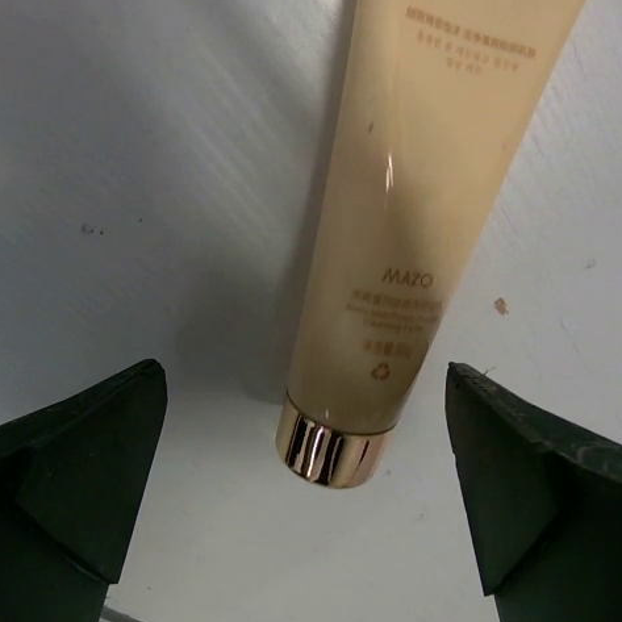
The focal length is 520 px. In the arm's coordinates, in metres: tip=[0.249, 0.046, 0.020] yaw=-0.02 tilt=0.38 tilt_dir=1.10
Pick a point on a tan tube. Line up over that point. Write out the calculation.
Tan tube: pixel (450, 70)
Going straight down, the gripper lands at: (303, 373)
Gap right in the picture ≈ 0.032 m
Gap up in the picture ≈ 0.080 m
Picture right, in the arm's axes = (cos(yaw), sin(yaw)) = (cos(-0.02), sin(-0.02)) = (1.000, -0.020)
Picture up, in the arm's axes = (-sin(yaw), cos(yaw)) = (0.020, 1.000)
Move = gap right × picture right + gap up × picture up = 0.032 × (1.000, -0.020) + 0.080 × (0.020, 1.000) = (0.034, 0.079) m
Goal = tip + move = (0.249, 0.046) + (0.034, 0.079) = (0.283, 0.125) m
Length of the move = √(0.034² + 0.079²) = 0.086 m
Lined up before moving (within 0.02 m)? 0.086 ≥ 0.02, so no
